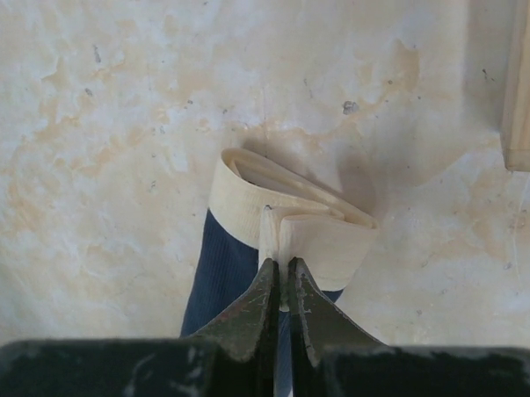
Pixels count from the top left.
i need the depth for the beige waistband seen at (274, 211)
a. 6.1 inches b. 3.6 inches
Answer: a
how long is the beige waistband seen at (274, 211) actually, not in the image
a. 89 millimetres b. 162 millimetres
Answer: a
